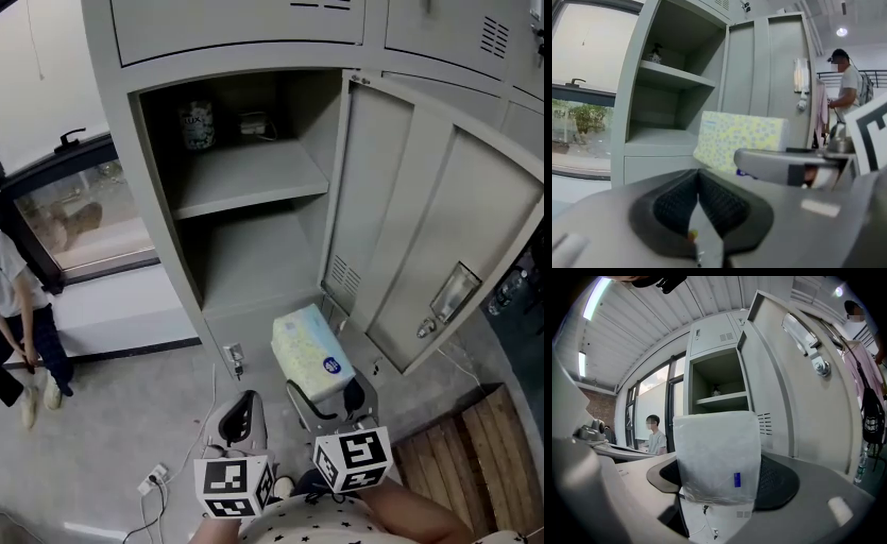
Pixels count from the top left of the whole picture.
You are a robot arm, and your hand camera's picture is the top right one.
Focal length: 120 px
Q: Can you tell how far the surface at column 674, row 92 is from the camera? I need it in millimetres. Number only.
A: 586
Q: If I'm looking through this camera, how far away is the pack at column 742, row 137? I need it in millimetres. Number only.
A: 151
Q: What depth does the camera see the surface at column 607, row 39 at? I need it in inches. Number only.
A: 16.7
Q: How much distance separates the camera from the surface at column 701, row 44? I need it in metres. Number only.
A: 0.457
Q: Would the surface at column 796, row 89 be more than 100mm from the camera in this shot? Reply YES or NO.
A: YES
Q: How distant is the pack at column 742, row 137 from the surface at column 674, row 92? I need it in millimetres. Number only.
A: 563
